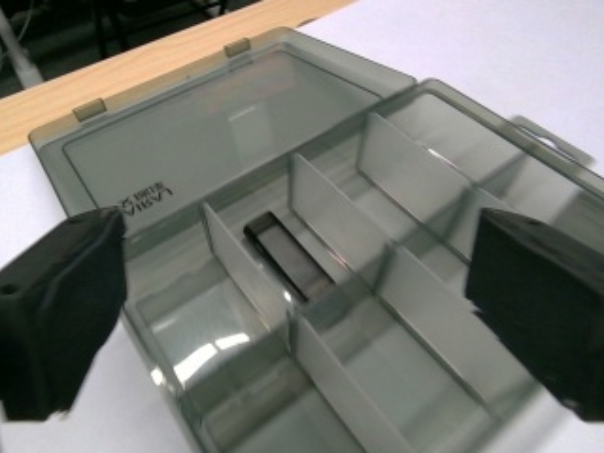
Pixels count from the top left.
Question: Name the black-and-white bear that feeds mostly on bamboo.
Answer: Giant panda

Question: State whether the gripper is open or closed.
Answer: Open

Question: Compared with point (21, 435), is point (538, 150) closer to the camera? Write 1 for yes and 0 for no.
Answer: 0

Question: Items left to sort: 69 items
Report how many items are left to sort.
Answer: 69 items

Question: Would the box @ (395, 170) be more than 0.1 meters from the camera in this shot? Write 1 for yes and 0 for no.
Answer: 1

Question: Point (433, 367) and point (402, 40): how much farther off is the second one? Answer in a sentence.
Answer: Point (402, 40) is farther by 0.151 meters.

Question: Distance of point (201, 236) from the lens? Answer in a sentence.
Answer: The depth is 0.186 meters.

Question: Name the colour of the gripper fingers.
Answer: Black

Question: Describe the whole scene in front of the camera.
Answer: An open, see-through grey plastic organizer box with several compartments sits on a white surface with a wood-coloured strip behind it. A small dark rectangular object lies in one of the compartments. Two black gripper fingers show at the left and right edges of the view.

